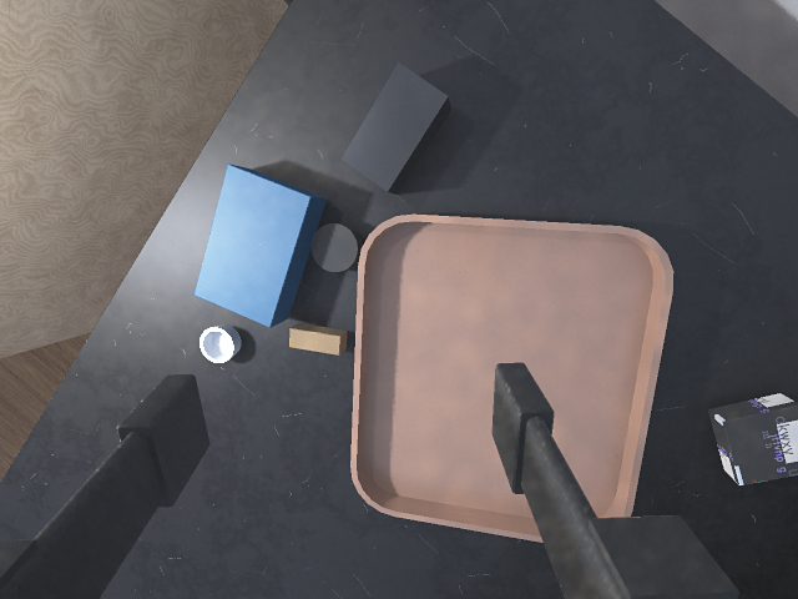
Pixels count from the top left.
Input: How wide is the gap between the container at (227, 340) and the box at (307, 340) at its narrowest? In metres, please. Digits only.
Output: 0.07
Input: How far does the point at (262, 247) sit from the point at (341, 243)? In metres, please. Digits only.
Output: 0.07
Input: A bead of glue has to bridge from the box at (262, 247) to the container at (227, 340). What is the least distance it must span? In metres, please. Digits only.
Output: 0.03
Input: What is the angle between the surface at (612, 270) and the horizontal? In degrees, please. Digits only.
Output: 0
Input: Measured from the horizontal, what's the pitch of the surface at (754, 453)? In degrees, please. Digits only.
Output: 0
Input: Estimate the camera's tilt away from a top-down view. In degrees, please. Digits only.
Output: 15
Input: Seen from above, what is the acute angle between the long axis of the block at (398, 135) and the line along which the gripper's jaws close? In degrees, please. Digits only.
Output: 54
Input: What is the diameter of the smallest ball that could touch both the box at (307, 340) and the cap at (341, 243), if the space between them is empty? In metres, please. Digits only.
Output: 0.06
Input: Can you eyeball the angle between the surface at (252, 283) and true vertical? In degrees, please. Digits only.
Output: 90
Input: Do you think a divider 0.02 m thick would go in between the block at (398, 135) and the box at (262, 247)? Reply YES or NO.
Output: YES
